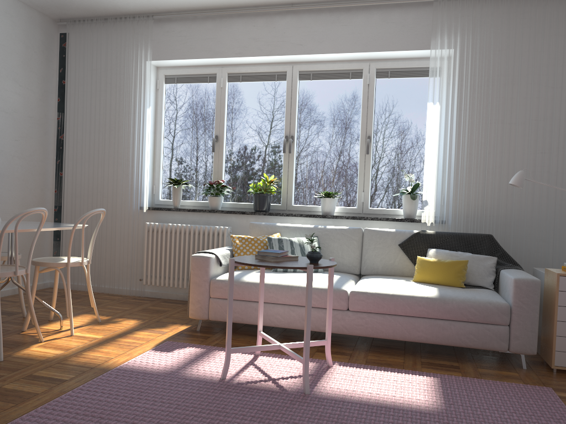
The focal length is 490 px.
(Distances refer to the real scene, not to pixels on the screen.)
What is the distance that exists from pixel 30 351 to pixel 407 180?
336cm

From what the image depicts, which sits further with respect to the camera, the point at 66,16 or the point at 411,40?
the point at 66,16

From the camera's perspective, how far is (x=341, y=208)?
479 centimetres

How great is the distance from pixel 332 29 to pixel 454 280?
2571mm

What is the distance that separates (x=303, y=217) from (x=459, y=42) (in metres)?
2.06

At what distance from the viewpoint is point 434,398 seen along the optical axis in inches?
102

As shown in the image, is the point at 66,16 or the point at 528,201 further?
the point at 66,16

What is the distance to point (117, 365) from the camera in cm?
292

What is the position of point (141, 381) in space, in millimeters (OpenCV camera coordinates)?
(-764, 873, 2650)

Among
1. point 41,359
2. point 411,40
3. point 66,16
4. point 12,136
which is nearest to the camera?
point 41,359

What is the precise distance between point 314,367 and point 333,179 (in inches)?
90.0

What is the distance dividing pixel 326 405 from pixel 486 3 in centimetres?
358

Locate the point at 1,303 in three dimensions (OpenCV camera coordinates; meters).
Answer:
(-2.56, 0.76, 4.46)

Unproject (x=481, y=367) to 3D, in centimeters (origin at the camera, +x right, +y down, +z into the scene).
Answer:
(129, 96, 319)

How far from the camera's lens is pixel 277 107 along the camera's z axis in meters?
4.99

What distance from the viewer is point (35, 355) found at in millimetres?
3049

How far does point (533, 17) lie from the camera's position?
405cm

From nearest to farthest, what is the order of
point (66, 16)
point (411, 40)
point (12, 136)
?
1. point (411, 40)
2. point (12, 136)
3. point (66, 16)

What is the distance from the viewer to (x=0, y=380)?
260 cm

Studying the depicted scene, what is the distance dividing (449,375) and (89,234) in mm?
3856

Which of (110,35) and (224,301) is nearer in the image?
(224,301)

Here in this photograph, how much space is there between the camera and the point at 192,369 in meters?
2.89

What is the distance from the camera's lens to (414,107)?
4645mm
